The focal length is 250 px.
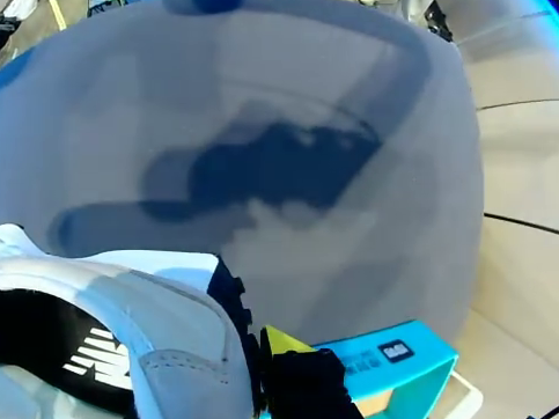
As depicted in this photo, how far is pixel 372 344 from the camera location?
0.37m

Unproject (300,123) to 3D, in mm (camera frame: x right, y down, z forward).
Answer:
(32, -124, 337)

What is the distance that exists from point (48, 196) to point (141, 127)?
0.20 meters

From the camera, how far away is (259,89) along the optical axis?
0.32m

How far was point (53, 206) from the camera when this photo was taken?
265 mm

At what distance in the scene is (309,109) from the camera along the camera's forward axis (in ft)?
1.11

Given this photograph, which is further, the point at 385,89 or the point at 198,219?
the point at 385,89

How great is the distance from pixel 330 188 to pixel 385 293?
0.719 ft

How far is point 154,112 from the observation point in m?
0.29

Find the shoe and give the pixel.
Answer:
(86,343)

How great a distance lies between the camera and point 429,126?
39.1 cm

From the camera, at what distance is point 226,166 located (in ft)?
1.05

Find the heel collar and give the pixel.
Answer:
(190,380)

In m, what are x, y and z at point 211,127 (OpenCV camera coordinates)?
(-0.089, -0.113, 0.312)

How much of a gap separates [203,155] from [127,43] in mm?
242

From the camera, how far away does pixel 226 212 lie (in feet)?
1.07

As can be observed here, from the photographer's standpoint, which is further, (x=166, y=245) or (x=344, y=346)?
(x=344, y=346)

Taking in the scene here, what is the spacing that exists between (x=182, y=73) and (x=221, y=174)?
0.539 ft

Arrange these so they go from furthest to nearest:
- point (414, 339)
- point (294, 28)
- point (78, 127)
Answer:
point (414, 339) → point (294, 28) → point (78, 127)
